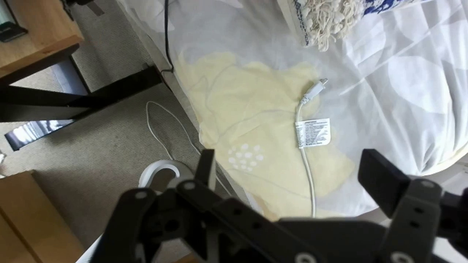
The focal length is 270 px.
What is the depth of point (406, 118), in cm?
55.0
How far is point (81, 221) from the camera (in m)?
1.203
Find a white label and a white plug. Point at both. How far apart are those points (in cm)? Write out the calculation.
White label: at (312, 130), depth ≈ 52.4 cm
White plug: at (317, 88), depth ≈ 50.8 cm
Gap across the image ≈ 8.0 cm
Depth gap = 52.4 − 50.8 = 1.6 cm
Total distance = √(gap across the image² + depth gap²) = √(8.0² + 1.6²) = 8.2 cm
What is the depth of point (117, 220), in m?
0.093
